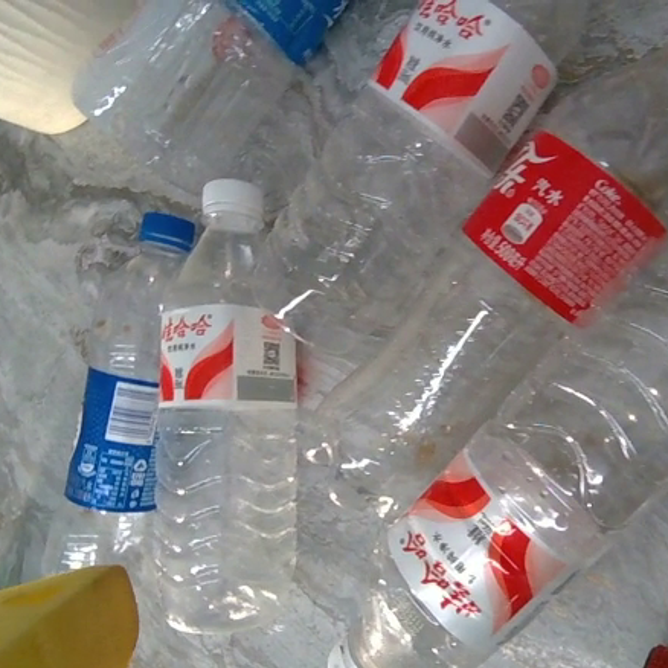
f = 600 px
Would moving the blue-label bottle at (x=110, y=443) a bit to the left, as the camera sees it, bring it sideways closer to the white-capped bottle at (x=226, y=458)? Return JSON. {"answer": "no"}
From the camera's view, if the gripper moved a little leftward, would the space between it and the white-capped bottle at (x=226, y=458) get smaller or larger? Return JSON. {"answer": "smaller"}
